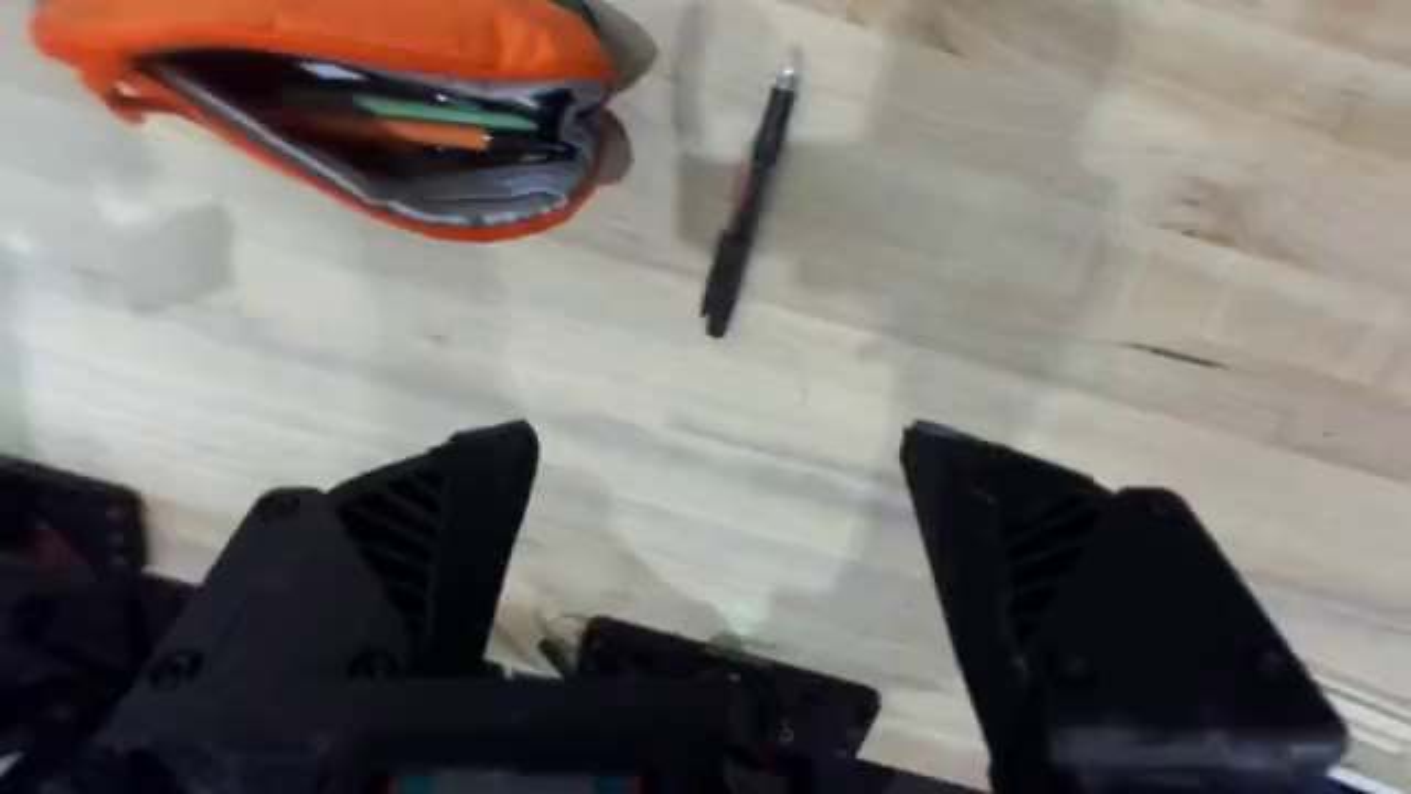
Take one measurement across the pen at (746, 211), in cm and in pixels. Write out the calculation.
True size ≈ 13.9 cm
Endpoints: (708, 333), (795, 57)
Size in pixels = √((795 - 708)² + (333 - 57)²) = 289 px
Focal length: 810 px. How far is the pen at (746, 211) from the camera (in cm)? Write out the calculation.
Depth = focal length · true size / size in pixels = 810 · 13.9 / 289 = 39.0 cm
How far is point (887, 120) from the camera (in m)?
0.37
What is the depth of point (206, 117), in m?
0.30
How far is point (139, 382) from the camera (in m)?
0.48
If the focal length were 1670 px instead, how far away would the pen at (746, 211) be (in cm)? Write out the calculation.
Depth = focal length · true size / size in pixels = 1670 · 13.9 / 289 = 80.3 cm
